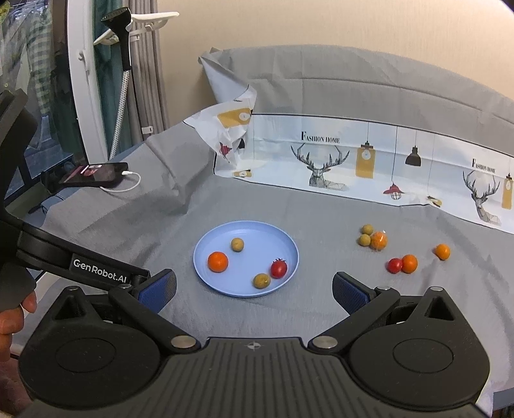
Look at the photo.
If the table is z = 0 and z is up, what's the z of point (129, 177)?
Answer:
Relative to the table, the height of point (129, 177) is 155 millimetres.
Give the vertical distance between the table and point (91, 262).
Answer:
Measured up from the table, point (91, 262) is at 240 millimetres.
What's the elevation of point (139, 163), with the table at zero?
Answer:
Relative to the table, the height of point (139, 163) is 160 millimetres.
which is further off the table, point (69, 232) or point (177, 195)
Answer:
Of point (69, 232) and point (177, 195), point (69, 232) is higher.
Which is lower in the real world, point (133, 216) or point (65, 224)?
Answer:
Of point (133, 216) and point (65, 224), point (133, 216) is lower.
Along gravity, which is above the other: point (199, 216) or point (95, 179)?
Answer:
Of point (199, 216) and point (95, 179), point (95, 179) is higher.
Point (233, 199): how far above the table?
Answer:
Measured up from the table, point (233, 199) is at 0 millimetres.
